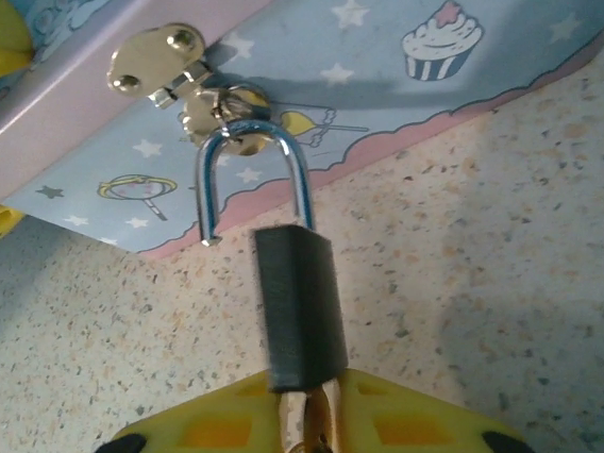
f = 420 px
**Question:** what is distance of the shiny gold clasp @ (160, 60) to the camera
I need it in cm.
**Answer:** Depth: 8.5 centimetres.

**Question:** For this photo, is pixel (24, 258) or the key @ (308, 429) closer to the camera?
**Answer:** Looks like the key @ (308, 429).

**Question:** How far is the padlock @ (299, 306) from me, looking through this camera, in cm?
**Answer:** That's 7.2 centimetres.

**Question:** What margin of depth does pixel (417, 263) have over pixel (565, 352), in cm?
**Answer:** Depth difference is 2.4 centimetres.

